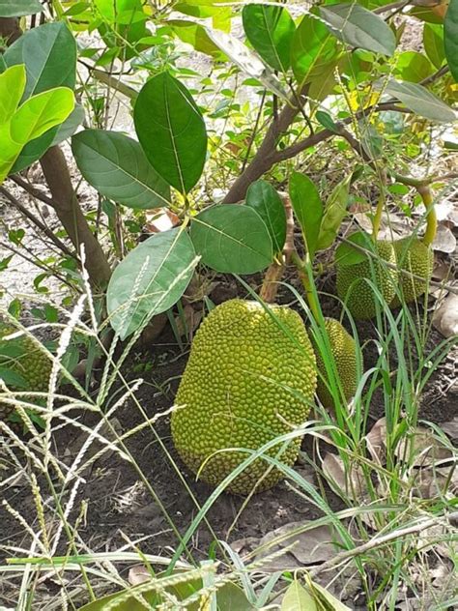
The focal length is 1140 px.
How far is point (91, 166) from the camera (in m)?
1.897
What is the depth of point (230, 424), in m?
1.951
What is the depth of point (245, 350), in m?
1.981
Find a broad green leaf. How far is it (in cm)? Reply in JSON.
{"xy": [171, 130], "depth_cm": 181.1}
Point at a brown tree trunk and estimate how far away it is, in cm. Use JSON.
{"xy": [73, 216], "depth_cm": 213.4}
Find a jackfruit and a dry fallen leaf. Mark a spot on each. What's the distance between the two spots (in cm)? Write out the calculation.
Jackfruit: pixel (244, 392), depth: about 195.7 cm
Dry fallen leaf: pixel (301, 546), depth: about 187.1 cm
Offset across the image: about 26.4 cm
Depth offset = 195.7 - 187.1 = 8.6 cm
Distance = sqrt(offset across the image^2 + depth offset^2) = sqrt(26.4^2 + 8.6^2) = 27.8 cm
